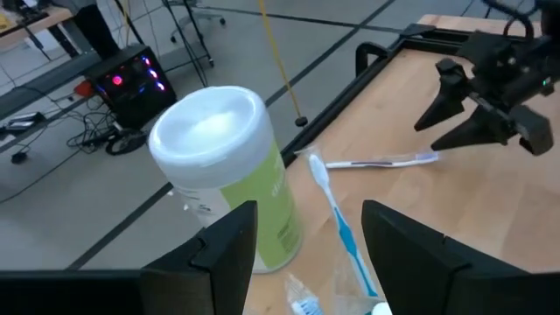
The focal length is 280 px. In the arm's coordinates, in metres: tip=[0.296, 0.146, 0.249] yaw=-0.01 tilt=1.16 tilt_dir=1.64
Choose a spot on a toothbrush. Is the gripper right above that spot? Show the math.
Toothbrush: at (318, 166)
Spot straight below the gripper: below the image
Offset right in the image: about 0.004 m
Offset up in the image: about 0.121 m
Image right, in the arm's axes = (cos(yaw), sin(yaw)) = (cos(-0.01), sin(-0.01)) = (1.000, -0.010)
Image up, in the arm's axes = (-sin(yaw), cos(yaw)) = (0.010, 1.000)
Move = offset right * image right + offset up * image up = 0.004 * (1.000, -0.010) + 0.121 * (0.010, 1.000) = (0.005, 0.121) m
Target = tip + move = (0.296, 0.146) + (0.005, 0.121) = (0.301, 0.267) m
Distance to move = sqrt(0.005^2 + 0.121^2) = 0.121 m
Lined up (within 0.02 m)? 0.121 >= 0.02, so no
